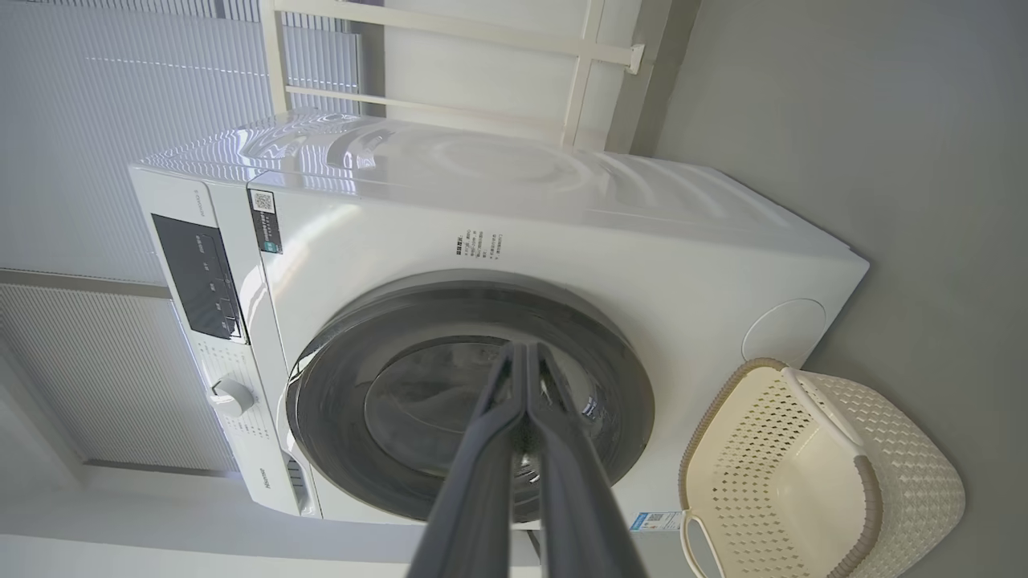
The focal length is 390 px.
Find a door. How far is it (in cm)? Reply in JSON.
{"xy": [336, 402], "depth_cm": 47.4}
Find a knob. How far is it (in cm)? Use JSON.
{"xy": [233, 398], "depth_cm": 49.3}
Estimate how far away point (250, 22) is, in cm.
93.0
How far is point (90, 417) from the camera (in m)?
1.374
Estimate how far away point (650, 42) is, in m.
0.941
